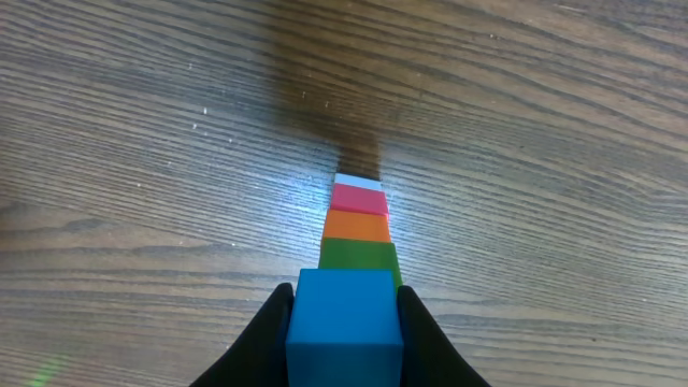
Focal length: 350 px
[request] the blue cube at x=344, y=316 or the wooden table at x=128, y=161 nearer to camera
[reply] The blue cube.
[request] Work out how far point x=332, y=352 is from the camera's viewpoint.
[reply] About 7.2 centimetres.
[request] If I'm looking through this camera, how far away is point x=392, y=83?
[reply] About 18.1 centimetres.
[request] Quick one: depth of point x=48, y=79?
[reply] About 18.5 centimetres.
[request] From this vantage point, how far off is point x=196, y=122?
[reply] About 19.0 centimetres.
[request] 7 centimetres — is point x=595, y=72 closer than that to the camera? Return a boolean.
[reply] False
